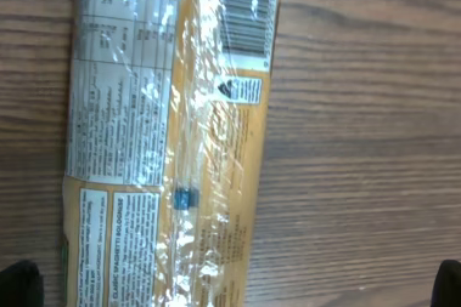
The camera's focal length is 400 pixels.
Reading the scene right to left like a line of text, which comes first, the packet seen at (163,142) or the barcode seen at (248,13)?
the barcode
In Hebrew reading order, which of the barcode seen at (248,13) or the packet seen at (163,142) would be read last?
the packet
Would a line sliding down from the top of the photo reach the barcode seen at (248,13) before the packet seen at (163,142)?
yes
